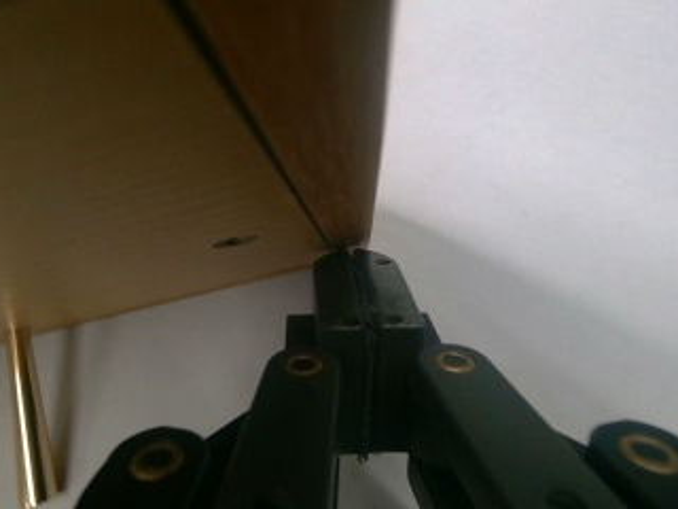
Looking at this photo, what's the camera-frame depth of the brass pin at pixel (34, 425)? About 11.5 centimetres from the camera.
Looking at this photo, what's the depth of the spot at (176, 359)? About 12.0 centimetres from the camera.
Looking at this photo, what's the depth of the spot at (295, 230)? About 7.7 centimetres from the camera.
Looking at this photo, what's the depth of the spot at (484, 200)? About 13.1 centimetres from the camera.
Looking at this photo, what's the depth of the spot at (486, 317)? About 11.5 centimetres from the camera.
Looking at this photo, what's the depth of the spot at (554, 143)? About 13.8 centimetres from the camera.
